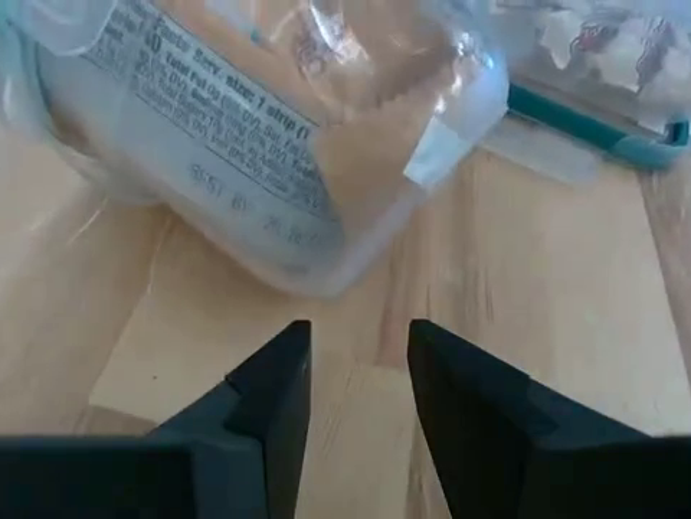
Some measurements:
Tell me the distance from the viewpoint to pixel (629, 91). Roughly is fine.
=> 217 millimeters, roughly.
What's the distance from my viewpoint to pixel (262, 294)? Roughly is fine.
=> 147 millimeters from the camera.
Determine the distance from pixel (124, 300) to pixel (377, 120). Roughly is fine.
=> 94 millimeters or so.
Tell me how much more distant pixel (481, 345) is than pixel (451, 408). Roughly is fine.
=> by 69 millimeters
